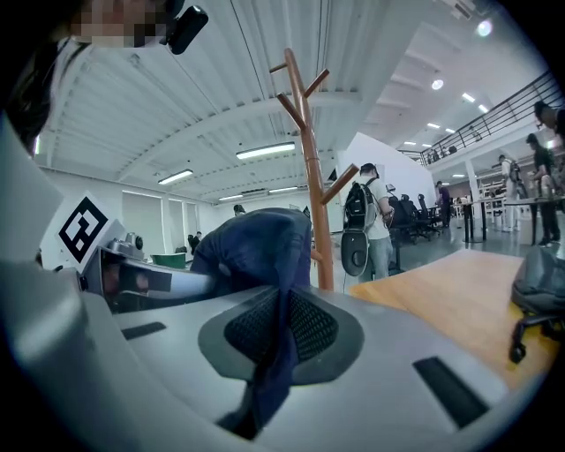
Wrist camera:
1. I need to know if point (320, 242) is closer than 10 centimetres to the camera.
no
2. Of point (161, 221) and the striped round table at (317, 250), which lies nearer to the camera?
striped round table not visible
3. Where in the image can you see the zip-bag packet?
not in frame
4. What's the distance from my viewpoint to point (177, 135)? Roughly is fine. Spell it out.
one hundred seventy-nine centimetres
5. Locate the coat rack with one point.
(312, 159)
